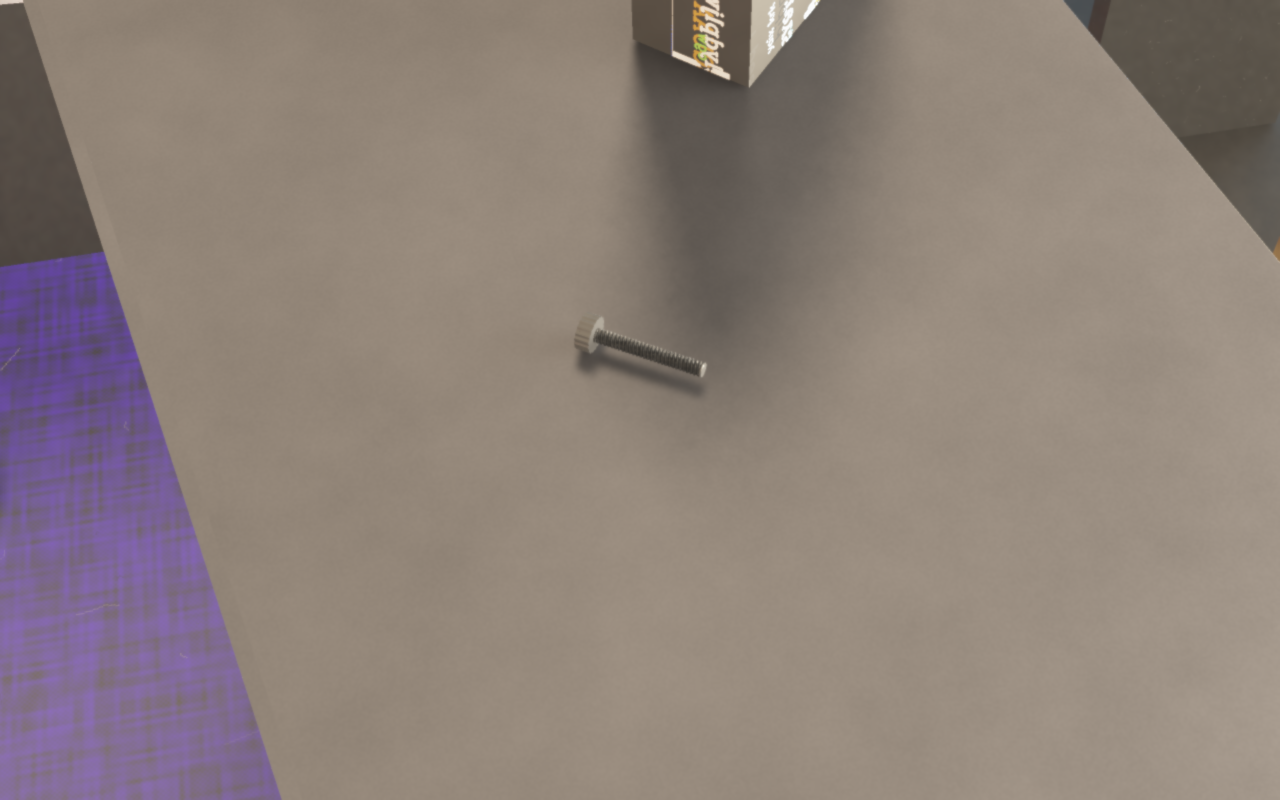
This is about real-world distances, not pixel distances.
| line length point (962, 466) to point (635, 787) | 11 centimetres |
| point (169, 793) or point (641, 763) in front | point (641, 763) |
| the bolt @ (597, 335) camera range | 44 centimetres |
